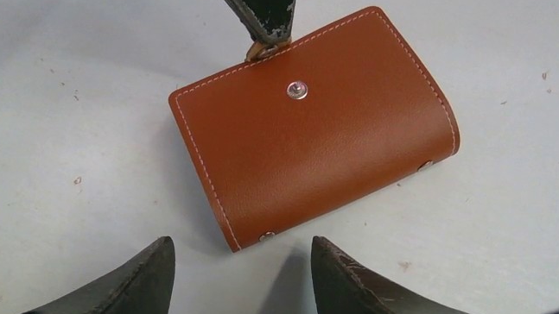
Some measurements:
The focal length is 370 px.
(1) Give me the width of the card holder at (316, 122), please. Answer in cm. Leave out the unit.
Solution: 7.2
